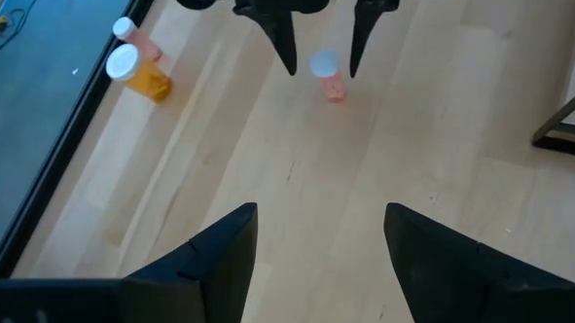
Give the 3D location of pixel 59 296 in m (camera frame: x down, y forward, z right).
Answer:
(0.015, 0.034, -0.025)

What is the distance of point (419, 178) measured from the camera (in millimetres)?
287

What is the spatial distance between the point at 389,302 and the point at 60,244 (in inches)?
15.81

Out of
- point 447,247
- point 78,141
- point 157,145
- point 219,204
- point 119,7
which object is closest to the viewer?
point 447,247

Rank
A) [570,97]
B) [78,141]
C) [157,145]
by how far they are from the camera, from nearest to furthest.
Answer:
[570,97], [157,145], [78,141]

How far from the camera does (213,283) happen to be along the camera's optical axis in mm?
66

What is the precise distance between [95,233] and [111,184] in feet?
0.204

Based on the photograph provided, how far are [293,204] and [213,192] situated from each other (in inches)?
3.75

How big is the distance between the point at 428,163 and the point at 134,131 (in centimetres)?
35.8

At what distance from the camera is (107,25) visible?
186.5 cm

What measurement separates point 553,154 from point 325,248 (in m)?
0.210

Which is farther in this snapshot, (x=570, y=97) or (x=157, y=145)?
(x=157, y=145)

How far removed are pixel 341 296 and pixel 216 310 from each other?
234 mm

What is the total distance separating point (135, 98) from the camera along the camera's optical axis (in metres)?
0.435

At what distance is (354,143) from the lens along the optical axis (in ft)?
1.040

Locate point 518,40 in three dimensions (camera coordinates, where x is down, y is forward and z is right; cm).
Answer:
(-11.5, 29.6, 22.0)

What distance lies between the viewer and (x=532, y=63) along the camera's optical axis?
0.938ft

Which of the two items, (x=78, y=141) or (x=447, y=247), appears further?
(x=78, y=141)

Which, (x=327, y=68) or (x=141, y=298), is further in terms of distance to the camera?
(x=327, y=68)

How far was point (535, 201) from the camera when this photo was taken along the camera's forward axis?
0.828ft

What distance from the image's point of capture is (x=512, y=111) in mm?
279

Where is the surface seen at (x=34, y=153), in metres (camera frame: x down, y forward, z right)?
(-0.045, 1.735, -1.392)

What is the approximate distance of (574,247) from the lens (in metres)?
0.235
